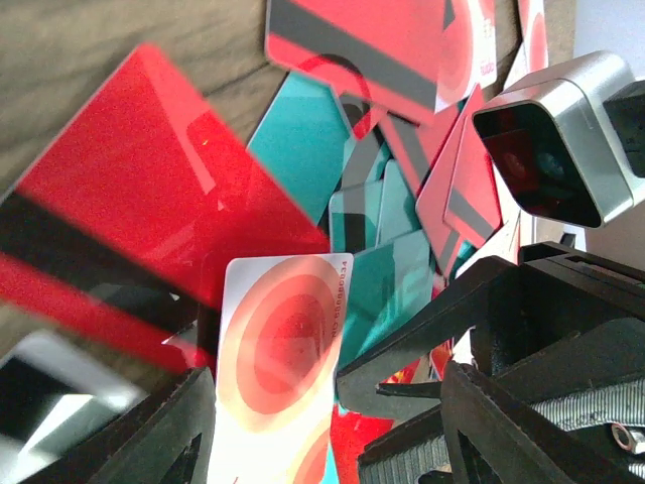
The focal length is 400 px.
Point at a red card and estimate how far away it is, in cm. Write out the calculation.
Location: (137, 207)
Opposite edges: (51, 316), (239, 142)
Size in pixels = sqrt((239 - 51)**2 + (316 - 142)**2) = 256 px
Actual size ~ 5.5 cm
Depth = focal length * actual size / size in pixels = 400 * 5.5 / 256 = 8.6 cm
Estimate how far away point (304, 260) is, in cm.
11.9
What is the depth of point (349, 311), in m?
0.140
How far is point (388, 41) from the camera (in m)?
0.134
